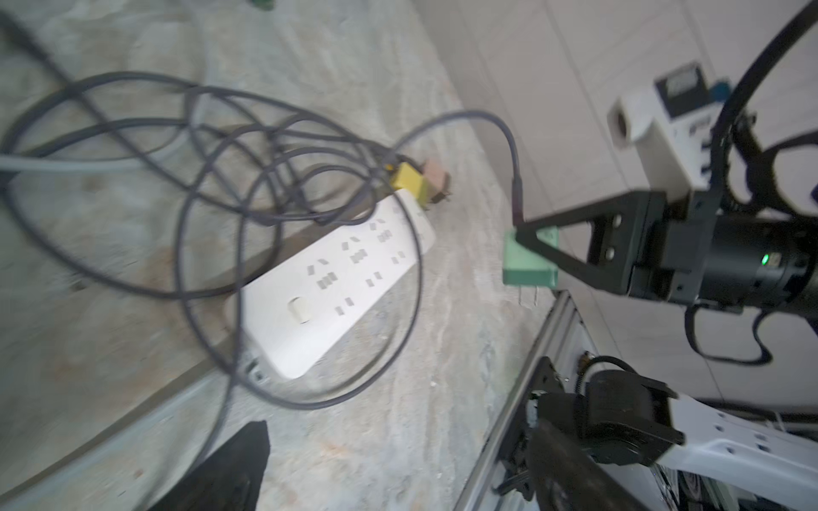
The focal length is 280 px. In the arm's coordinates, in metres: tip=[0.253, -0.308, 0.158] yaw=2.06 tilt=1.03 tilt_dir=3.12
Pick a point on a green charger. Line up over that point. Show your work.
Green charger: at (526, 268)
Spot straight below the gripper: (263, 408)
Error right in the picture ≈ 0.162 m
Error up in the picture ≈ 0.101 m
Picture right, in the arm's axes = (cos(yaw), sin(yaw)) = (cos(2.06), sin(2.06)) = (-0.470, 0.883)
Picture up, in the arm's axes = (-sin(yaw), cos(yaw)) = (-0.883, -0.470)
Move = error right × picture right + error up × picture up = 0.162 × (-0.470, 0.883) + 0.101 × (-0.883, -0.470) = (-0.165, 0.096) m
New position = tip + move = (0.253, -0.308) + (-0.165, 0.096) = (0.088, -0.212) m
Distance to move = √((-0.165)² + 0.096²) = 0.191 m
Lined up before moving (within 0.02 m)? 0.191 ≥ 0.02, so no
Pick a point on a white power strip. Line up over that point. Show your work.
White power strip: at (308, 300)
Spot straight below the gripper: (263, 408)
Error right in the picture ≈ 0.013 m
Error up in the picture ≈ 0.070 m
Picture right, in the arm's axes = (cos(yaw), sin(yaw)) = (cos(2.06), sin(2.06)) = (-0.470, 0.883)
Picture up, in the arm's axes = (-sin(yaw), cos(yaw)) = (-0.883, -0.470)
Move = error right × picture right + error up × picture up = 0.013 × (-0.470, 0.883) + 0.070 × (-0.883, -0.470) = (-0.068, -0.021) m
New position = tip + move = (0.253, -0.308) + (-0.068, -0.021) = (0.185, -0.329) m
Distance to move = √((-0.068)² + (-0.021)²) = 0.071 m
Lined up before moving (within 0.02 m)? 0.071 ≥ 0.02, so no
